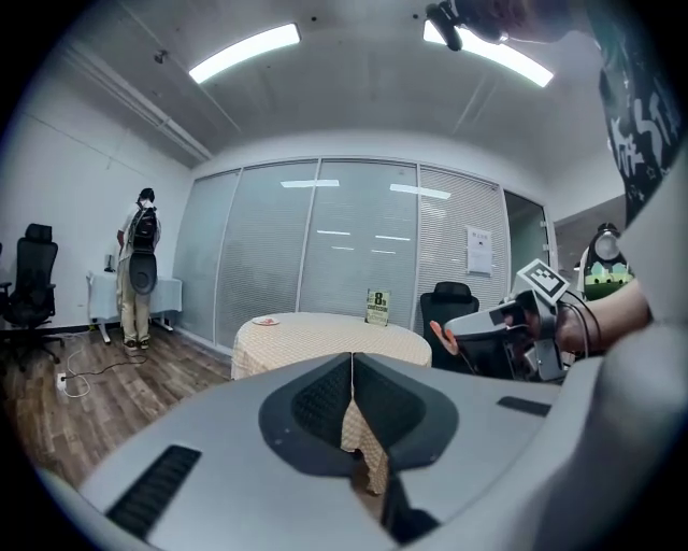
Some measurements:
In terms of distance from the camera, does pixel <253, 321> exceed pixel <350, 184>? Answer in JSON. Answer: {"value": false}
How far from the camera would you say the plate @ <267, 320> is? Use cm. Answer in JSON. Answer: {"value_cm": 88}
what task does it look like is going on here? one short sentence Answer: Someone seems to be using hand-held grippers near a round table with a cloth on it.
how far away is the plate @ <267, 320> from pixel <253, 321>
Use cm. Answer in JSON. Answer: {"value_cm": 8}
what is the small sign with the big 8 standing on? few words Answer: the round, cloth-covered table
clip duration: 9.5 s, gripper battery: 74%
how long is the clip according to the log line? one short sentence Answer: The clip is 9.5 s long.
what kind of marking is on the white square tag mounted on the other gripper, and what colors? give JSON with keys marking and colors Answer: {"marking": "blocky fiducial-style pattern", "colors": ["black", "white"]}
